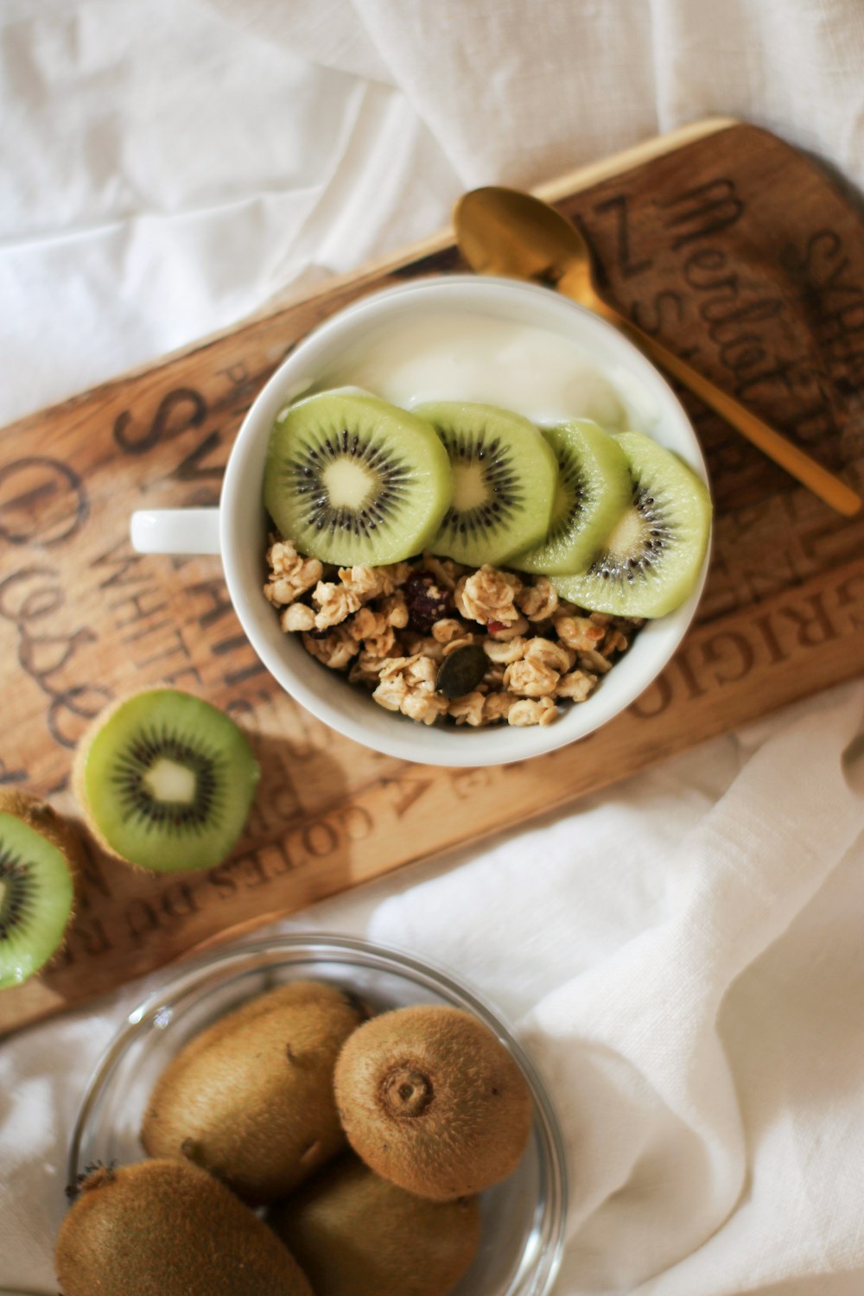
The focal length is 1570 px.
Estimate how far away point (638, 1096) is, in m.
0.456
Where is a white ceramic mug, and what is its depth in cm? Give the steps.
Position in the image: (251, 524)
Endpoints: (282, 687), (594, 318)
Apparent size = √((594 − 282)² + (687 − 318)²) = 483 px
Physical size ≈ 12.2 cm
Distance from the camera = focal length × physical size / apparent size = 1570 × 12.2 / 483 = 39.7 cm
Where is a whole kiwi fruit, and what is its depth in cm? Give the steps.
Position in the image: (258, 1093)
Endpoints: (199, 1163), (341, 992)
Apparent size = √((341 − 199)² + (1163 − 992)²) = 222 px
Physical size ≈ 6.2 cm
Distance from the camera = focal length × physical size / apparent size = 1570 × 6.2 / 222 = 43.8 cm
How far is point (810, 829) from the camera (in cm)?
45.6
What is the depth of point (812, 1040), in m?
0.469
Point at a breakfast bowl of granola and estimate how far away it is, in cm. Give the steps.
Position in the image: (459, 521)
Endpoints: (136, 541), (708, 505)
Apparent size = √((708 − 136)² + (541 − 505)²) = 573 px
Physical size ≈ 14.7 cm
Distance from the camera = focal length × physical size / apparent size = 1570 × 14.7 / 573 = 40.3 cm
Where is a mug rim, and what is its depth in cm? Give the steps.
Position in the image: (402, 726)
Endpoints: (378, 290), (495, 761)
Apparent size = √((495 − 378)² + (761 − 290)²) = 485 px
Physical size ≈ 12.3 cm
Distance from the camera = focal length × physical size / apparent size = 1570 × 12.3 / 485 = 39.8 cm
